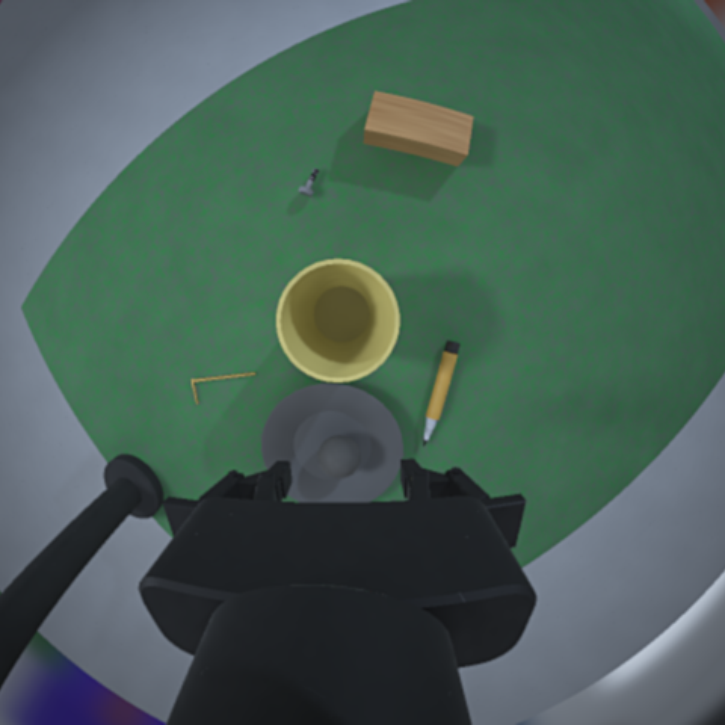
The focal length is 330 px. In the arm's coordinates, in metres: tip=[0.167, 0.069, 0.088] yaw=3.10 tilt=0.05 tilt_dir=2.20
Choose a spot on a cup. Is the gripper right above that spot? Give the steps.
Cup: at (337, 320)
Where the gripper would land: (348, 378)
Offset right in the picture ≈ -0.008 m
Offset up in the picture ≈ 0.057 m
Picture right, in the arm's axes = (cos(yaw), sin(yaw)) = (cos(3.10), sin(3.10)) = (-0.999, 0.042)
Picture up, in the arm's axes = (-sin(yaw), cos(yaw)) = (-0.042, -0.999)
Move = offset right × picture right + offset up × picture up = -0.008 × (-0.999, 0.042) + 0.057 × (-0.042, -0.999) = (0.006, -0.057) m
Target = tip + move = (0.167, 0.069) + (0.006, -0.057) = (0.173, 0.012) m
Distance to move = √(0.006² + (-0.057)²) = 0.057 m
Lined up (within 0.02 m)? 0.057 ≥ 0.02, so no
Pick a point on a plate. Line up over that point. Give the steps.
Plate: at (327, 419)
Where the gripper would land: (348, 378)
Offset right in the picture ≈ -0.023 m
Offset up in the picture ≈ -0.041 m
Picture right, in the arm's axes = (cos(yaw), sin(yaw)) = (cos(3.10), sin(3.10)) = (-0.999, 0.042)
Picture up, in the arm's axes = (-sin(yaw), cos(yaw)) = (-0.042, -0.999)
Move = offset right × picture right + offset up × picture up = -0.023 × (-0.999, 0.042) + (-0.041) × (-0.042, -0.999) = (0.025, 0.040) m
Target = tip + move = (0.167, 0.069) + (0.025, 0.040) = (0.192, 0.109) m
Distance to move = √(0.025² + 0.040²) = 0.047 m
Lined up to begin with (within 0.02 m)? 0.047 ≥ 0.02, so no
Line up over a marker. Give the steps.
Marker: at (441, 387)
Where the gripper would land: (348, 378)
Offset right in the picture ≈ 0.092 m
Offset up in the picture ≈ -0.010 m
Picture right, in the arm's axes = (cos(yaw), sin(yaw)) = (cos(3.10), sin(3.10)) = (-0.999, 0.042)
Picture up, in the arm's axes = (-sin(yaw), cos(yaw)) = (-0.042, -0.999)
Move = offset right × picture right + offset up × picture up = 0.092 × (-0.999, 0.042) + (-0.010) × (-0.042, -0.999) = (-0.091, 0.014) m
Target = tip + move = (0.167, 0.069) + (-0.091, 0.014) = (0.076, 0.083) m
Distance to move = √((-0.091)² + 0.014²) = 0.092 m
Lined up to begin with (within 0.02 m)? 0.092 ≥ 0.02, so no
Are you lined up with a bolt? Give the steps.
Bolt: at (308, 185)
Where the gripper would land: (348, 378)
Offset right in the picture ≈ -0.032 m
Offset up in the picture ≈ 0.190 m
Picture right, in the arm's axes = (cos(yaw), sin(yaw)) = (cos(3.10), sin(3.10)) = (-0.999, 0.042)
Picture up, in the arm's axes = (-sin(yaw), cos(yaw)) = (-0.042, -0.999)
Move = offset right × picture right + offset up × picture up = -0.032 × (-0.999, 0.042) + 0.190 × (-0.042, -0.999) = (0.024, -0.191) m
Target = tip + move = (0.167, 0.069) + (0.024, -0.191) = (0.191, -0.122) m
Distance to move = √(0.024² + (-0.191)²) = 0.193 m
Lined up (within 0.02 m)? 0.193 ≥ 0.02, so no
